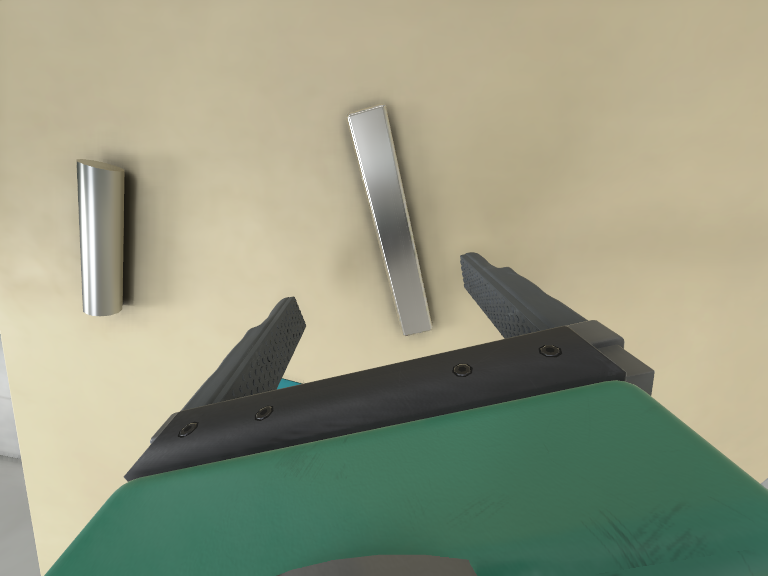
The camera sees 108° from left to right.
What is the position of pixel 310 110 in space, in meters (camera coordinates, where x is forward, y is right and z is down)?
(0.195, -0.052, -0.125)

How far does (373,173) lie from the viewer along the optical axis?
0.200 m

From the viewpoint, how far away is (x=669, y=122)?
7.93 inches

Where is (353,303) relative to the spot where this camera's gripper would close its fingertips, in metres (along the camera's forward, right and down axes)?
(0.065, -0.025, 0.011)

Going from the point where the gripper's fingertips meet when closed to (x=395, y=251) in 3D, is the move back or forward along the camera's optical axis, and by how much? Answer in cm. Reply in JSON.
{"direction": "forward", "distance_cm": 3.5}

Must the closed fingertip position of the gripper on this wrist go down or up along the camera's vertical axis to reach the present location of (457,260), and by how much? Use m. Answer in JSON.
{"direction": "up", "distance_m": 0.026}

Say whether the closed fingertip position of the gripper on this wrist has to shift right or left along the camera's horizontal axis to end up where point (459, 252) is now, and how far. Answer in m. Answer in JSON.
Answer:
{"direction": "right", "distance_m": 0.067}

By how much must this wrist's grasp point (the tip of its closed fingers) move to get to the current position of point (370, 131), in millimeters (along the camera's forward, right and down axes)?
(4, -6, -110)

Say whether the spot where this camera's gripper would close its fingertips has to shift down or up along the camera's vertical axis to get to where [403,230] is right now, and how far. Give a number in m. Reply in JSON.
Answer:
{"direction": "up", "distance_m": 0.047}

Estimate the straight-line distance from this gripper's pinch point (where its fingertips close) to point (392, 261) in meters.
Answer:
0.046

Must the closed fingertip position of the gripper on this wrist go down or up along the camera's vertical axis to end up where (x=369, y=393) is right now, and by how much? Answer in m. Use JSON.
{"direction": "down", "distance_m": 0.023}

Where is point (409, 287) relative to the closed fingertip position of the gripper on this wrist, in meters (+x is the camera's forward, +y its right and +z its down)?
(0.047, 0.024, -0.003)

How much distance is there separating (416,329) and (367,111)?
0.172 metres

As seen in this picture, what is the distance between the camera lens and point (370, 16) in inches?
6.97

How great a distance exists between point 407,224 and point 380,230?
2.1cm

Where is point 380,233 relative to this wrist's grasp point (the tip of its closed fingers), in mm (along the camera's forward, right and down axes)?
(30, 0, -45)

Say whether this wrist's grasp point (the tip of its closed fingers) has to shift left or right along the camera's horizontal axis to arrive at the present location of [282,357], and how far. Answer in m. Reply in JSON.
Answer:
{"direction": "left", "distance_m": 0.052}

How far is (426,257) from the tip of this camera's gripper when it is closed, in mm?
70

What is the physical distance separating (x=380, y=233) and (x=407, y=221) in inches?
0.89

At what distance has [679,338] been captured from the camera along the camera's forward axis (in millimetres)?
269
